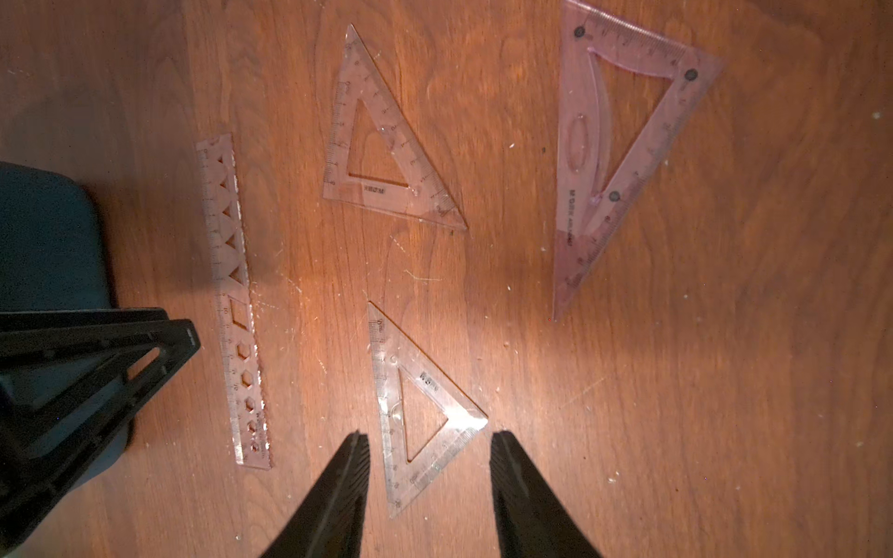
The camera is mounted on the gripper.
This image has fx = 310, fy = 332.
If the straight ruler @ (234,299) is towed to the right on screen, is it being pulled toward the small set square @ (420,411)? yes
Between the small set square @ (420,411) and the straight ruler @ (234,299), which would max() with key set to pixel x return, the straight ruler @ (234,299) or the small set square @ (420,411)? the small set square
